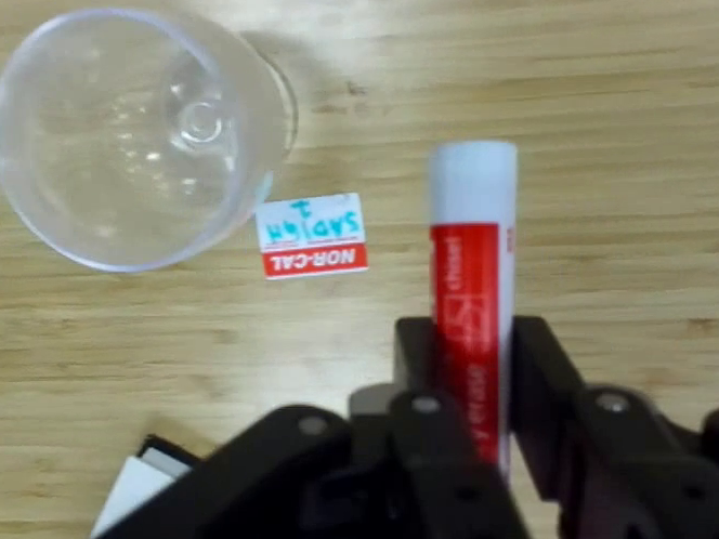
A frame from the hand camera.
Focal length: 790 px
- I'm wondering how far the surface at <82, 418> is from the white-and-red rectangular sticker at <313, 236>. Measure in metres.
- Roughly 0.163 m.
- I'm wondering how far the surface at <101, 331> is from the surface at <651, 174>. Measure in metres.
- Roughly 0.277 m.
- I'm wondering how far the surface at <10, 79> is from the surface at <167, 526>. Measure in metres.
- Roughly 0.182 m.
